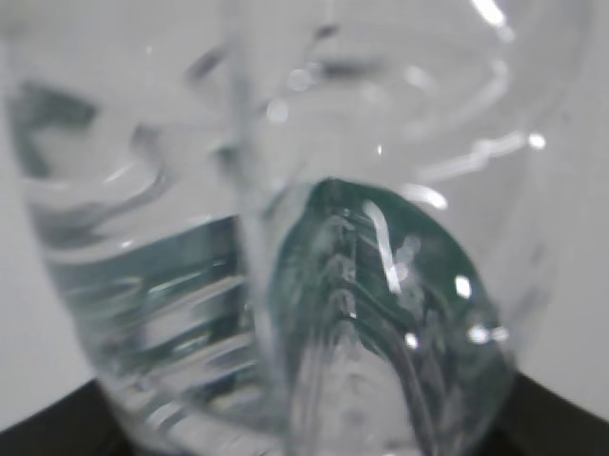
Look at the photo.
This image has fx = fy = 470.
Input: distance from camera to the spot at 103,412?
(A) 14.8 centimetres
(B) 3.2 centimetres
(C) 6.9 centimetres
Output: (C) 6.9 centimetres
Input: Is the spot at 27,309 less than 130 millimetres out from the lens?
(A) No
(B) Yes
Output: (A) No
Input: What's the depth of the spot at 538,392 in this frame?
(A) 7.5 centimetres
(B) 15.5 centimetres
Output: (A) 7.5 centimetres
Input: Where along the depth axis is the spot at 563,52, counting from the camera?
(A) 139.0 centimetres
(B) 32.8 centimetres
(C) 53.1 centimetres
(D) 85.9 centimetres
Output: (B) 32.8 centimetres
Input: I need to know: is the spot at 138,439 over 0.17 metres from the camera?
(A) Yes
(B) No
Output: (B) No
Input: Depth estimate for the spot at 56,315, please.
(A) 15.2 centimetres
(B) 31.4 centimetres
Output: (B) 31.4 centimetres
